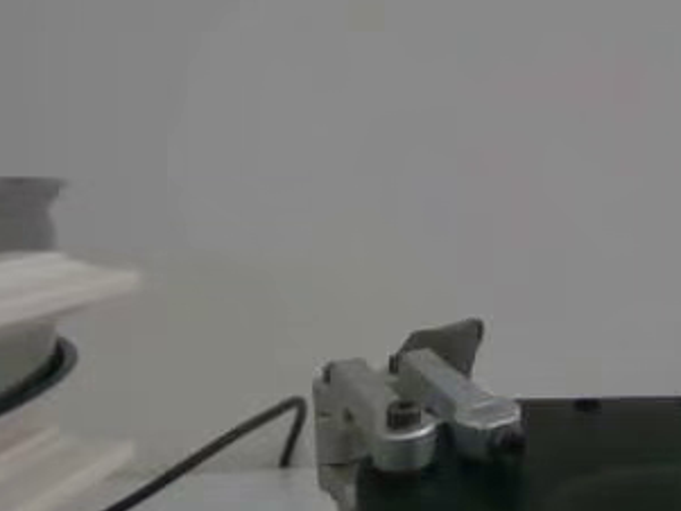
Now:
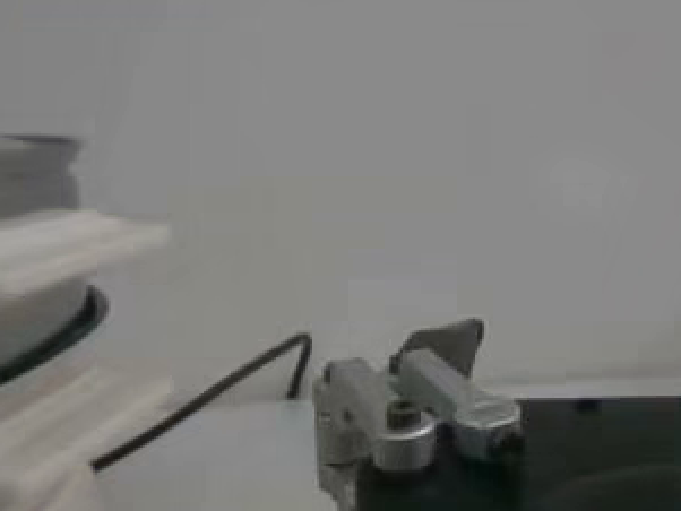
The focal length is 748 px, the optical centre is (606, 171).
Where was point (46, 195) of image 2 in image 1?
[14, 236]
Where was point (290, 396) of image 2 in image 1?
[284, 464]
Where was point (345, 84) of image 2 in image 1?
[353, 136]
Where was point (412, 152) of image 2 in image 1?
[420, 207]
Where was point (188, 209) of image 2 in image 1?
[188, 262]
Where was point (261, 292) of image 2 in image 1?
[258, 352]
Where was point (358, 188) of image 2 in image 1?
[363, 244]
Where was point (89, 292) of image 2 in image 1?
[57, 345]
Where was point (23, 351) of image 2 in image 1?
out of view
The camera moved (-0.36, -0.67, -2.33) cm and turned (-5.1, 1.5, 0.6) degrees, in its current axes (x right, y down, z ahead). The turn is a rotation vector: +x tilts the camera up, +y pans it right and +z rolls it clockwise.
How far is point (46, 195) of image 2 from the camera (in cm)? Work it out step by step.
Same point in image 1: (14, 236)
Lens distortion: too large to triangulate
Depth: about 26.8 cm
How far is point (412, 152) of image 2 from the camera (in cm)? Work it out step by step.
Same point in image 1: (420, 207)
Lens distortion: small
With the camera's turn undone = (420, 207) rotated by (5.1, -1.5, -0.6) degrees = (399, 142)
Disparity in x = 399 - 412 = -13 px
Pixels from centre = 399 - 606 = -207 px
Depth = (focal length * move right - pixels from centre * move ahead) / disparity = (748 * (-0.36) - (-207) * (-2.33)) / (-13) = (-269.28 - 482.31) / (-13) = -751.59 / (-13) = 57.8 cm
